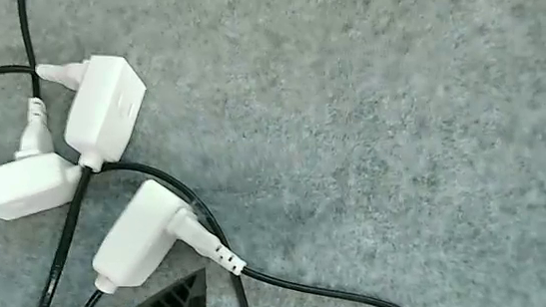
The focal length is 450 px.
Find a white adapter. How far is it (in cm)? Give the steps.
Position in the image: (110, 93)
Endpoints: (84, 61), (122, 152)
Size in pixels = √((122 - 84)² + (152 - 61)²) = 99 px
True size ≈ 4.9 cm
Distance = focal length · true size / size in pixels = 450 · 4.9 / 99 = 22.3 cm
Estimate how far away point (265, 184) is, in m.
0.22
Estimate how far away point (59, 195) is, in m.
0.23
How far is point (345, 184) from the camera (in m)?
0.21
